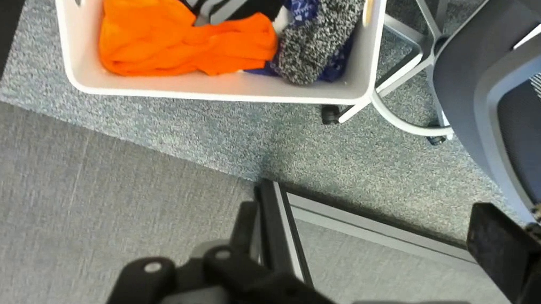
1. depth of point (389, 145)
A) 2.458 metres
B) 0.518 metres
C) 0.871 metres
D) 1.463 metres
D
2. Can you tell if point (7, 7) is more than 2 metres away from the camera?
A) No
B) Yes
A
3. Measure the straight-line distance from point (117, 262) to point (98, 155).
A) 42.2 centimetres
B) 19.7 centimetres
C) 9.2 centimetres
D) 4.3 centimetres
A
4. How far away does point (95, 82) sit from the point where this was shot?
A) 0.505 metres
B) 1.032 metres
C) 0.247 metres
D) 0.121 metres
A
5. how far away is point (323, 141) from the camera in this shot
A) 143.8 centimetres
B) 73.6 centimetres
A
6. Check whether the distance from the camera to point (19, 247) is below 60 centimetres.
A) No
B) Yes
A
